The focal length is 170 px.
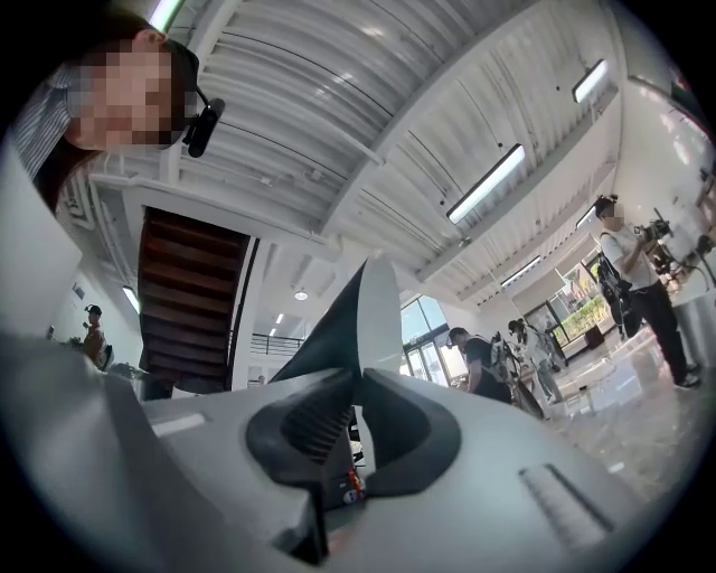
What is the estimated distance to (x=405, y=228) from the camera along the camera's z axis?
214.1 centimetres

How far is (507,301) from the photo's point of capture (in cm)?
416.4

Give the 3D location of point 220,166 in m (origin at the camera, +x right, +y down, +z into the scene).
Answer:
(-1.273, -1.105, 1.091)

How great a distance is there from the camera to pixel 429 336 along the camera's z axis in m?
6.68

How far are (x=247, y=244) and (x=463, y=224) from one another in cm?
289.1

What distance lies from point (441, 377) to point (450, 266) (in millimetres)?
5046

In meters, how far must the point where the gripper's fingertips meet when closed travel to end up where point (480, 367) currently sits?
1.59

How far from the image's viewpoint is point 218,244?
150.1cm

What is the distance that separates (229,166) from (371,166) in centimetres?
130.6

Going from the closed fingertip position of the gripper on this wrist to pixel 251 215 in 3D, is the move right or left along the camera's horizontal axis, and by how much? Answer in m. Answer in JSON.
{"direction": "left", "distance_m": 1.008}

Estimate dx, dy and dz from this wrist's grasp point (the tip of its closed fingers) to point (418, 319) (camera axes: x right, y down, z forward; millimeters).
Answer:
(2710, 1468, 7189)

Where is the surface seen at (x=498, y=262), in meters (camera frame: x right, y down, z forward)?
(3.183, -0.538, 3.192)

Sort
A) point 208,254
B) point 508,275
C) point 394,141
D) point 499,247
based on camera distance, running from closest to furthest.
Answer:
point 394,141 < point 208,254 < point 499,247 < point 508,275

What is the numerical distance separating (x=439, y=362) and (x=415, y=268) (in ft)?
16.76

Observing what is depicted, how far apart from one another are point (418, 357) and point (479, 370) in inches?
250.22

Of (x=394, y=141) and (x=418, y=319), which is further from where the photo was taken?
(x=418, y=319)

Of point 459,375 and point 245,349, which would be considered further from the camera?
point 459,375

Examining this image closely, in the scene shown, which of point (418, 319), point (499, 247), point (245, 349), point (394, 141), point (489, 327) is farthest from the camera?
point (418, 319)

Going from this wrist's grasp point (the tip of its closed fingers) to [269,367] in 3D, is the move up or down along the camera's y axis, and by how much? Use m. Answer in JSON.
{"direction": "down", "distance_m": 3.007}

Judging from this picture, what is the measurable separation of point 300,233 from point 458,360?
6.63 metres

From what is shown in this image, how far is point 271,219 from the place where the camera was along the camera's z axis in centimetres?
145.4

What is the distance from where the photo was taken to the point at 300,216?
1.71m

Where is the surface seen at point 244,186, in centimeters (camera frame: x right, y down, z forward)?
(-112.0, -97.4, 131.7)

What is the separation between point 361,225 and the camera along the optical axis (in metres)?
1.99

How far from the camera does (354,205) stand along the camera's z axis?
1.76 meters

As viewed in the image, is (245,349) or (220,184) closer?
(245,349)

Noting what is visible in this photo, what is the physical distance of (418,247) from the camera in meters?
2.47
